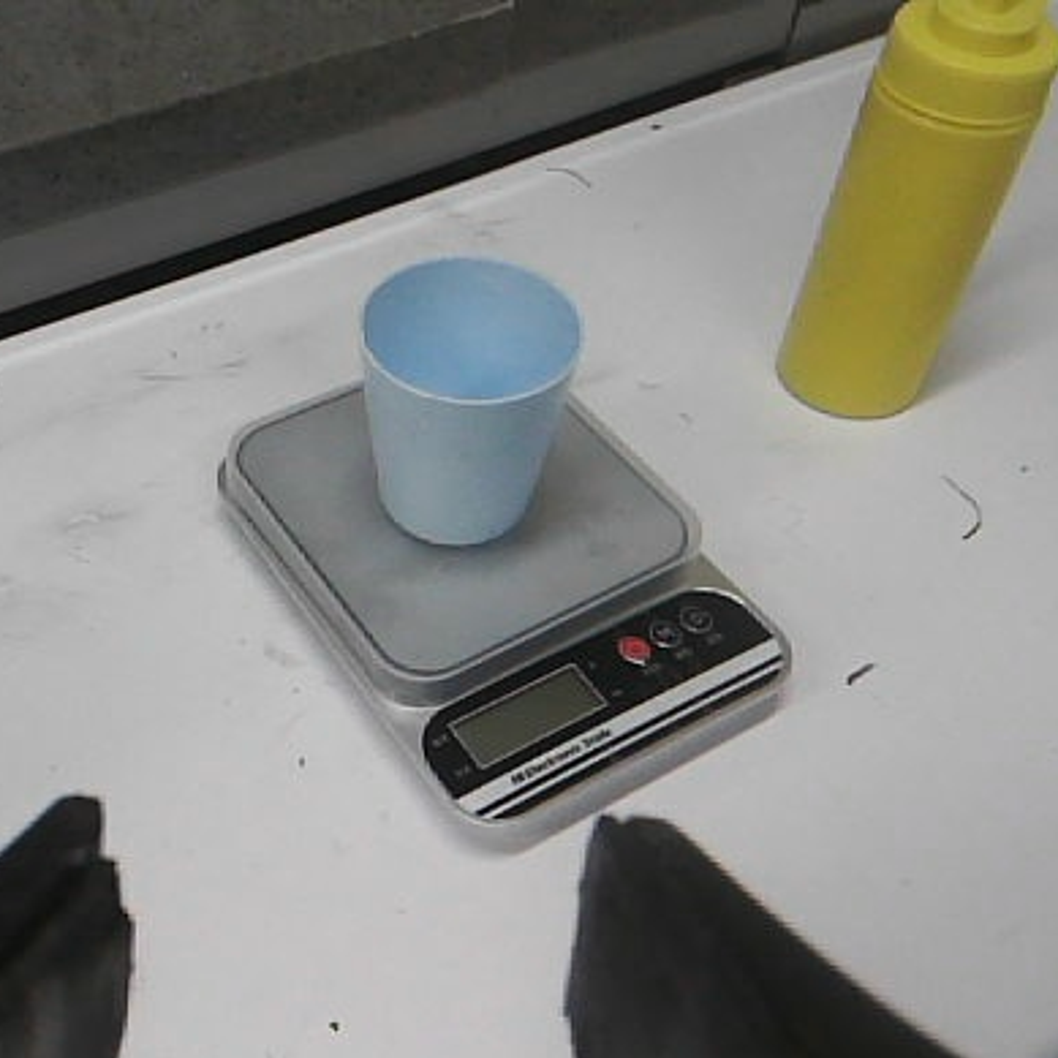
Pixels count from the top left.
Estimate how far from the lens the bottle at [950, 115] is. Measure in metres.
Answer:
Close to 0.488 m.
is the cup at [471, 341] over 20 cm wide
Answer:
No.
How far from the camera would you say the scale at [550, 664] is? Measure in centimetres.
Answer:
Maybe 47.6 cm.
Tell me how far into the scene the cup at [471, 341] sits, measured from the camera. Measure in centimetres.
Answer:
48.3 cm.
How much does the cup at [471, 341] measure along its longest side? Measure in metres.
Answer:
Somewhere around 0.099 m.
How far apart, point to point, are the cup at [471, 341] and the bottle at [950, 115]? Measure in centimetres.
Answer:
About 19.2 cm apart.
